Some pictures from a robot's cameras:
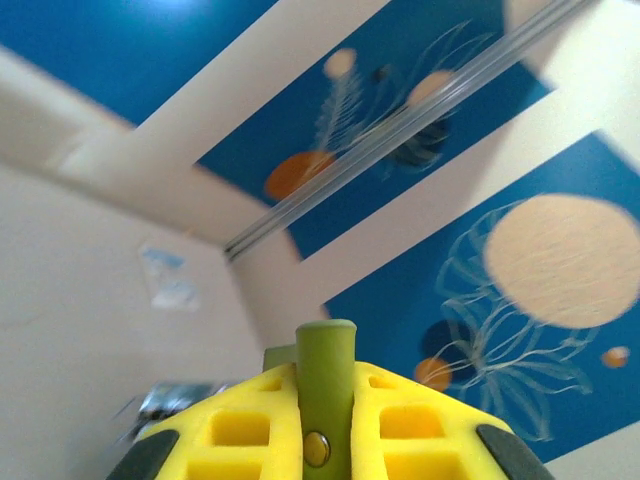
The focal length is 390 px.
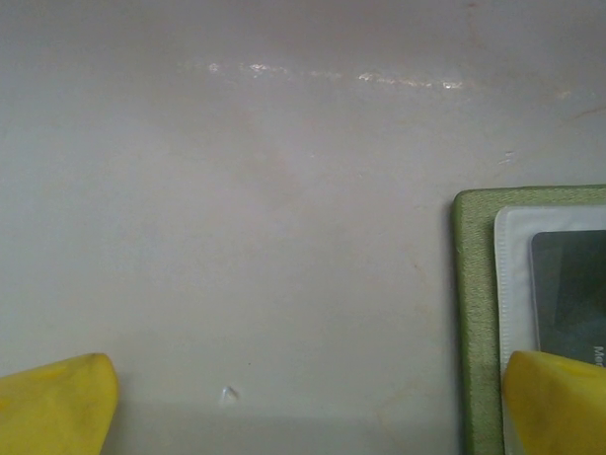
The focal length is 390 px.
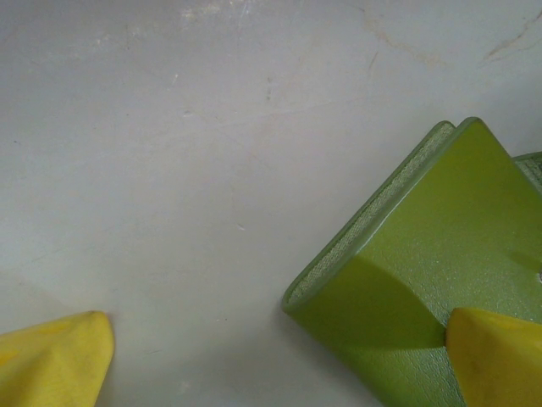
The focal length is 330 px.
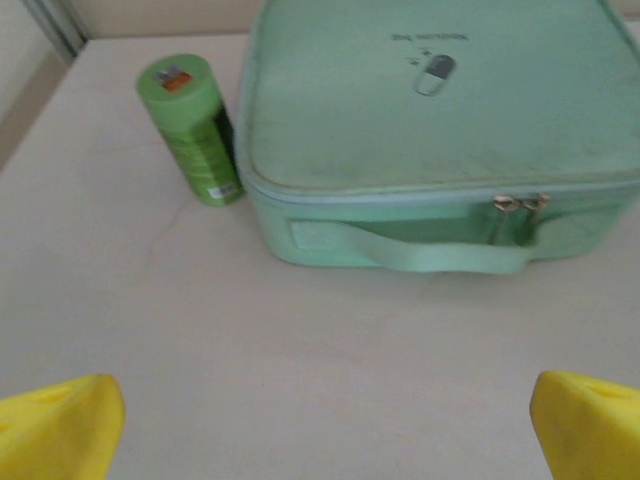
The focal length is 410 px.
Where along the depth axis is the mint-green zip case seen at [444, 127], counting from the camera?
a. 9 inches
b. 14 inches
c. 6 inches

a. 9 inches

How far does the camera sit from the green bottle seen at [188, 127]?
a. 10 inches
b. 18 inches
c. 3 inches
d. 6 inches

a. 10 inches

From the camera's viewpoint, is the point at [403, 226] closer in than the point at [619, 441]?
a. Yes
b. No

b. No

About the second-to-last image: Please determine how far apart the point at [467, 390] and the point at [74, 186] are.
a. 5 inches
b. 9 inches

a. 5 inches

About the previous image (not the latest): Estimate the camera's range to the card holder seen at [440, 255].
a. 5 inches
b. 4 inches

b. 4 inches

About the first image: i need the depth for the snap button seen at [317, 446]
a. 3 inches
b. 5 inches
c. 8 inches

a. 3 inches

